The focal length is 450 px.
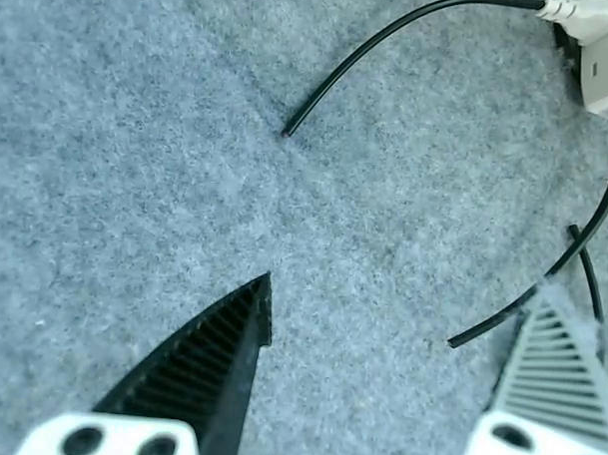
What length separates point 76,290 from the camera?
0.143 m

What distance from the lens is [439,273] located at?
0.187 meters

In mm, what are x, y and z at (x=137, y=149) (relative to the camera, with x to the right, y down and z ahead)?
(-56, -27, 152)

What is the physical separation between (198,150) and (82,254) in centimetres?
5.2

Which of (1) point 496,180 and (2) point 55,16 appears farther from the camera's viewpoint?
(1) point 496,180

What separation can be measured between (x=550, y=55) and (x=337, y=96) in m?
0.117

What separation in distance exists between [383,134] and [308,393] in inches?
4.14

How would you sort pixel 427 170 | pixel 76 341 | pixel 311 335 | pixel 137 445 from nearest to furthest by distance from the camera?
pixel 137 445 → pixel 76 341 → pixel 311 335 → pixel 427 170

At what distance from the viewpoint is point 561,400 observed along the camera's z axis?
8.3 cm

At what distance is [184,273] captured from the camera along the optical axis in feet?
0.505

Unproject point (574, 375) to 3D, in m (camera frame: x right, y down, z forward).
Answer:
(0.052, 0.029, 0.088)

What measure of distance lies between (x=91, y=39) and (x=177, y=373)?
0.119 m

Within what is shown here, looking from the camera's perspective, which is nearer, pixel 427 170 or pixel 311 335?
pixel 311 335

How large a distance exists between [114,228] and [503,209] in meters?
0.160

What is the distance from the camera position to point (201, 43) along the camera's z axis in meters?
0.162

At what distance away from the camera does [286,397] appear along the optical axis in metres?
0.162

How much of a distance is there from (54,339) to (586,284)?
0.729 feet

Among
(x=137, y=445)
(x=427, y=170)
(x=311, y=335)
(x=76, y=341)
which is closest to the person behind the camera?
(x=137, y=445)

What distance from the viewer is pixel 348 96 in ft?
0.591

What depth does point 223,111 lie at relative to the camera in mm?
163

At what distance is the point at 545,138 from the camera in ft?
0.699

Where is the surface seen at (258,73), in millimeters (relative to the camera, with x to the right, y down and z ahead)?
(-17, -58, 168)

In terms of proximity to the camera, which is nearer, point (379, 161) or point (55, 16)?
point (55, 16)
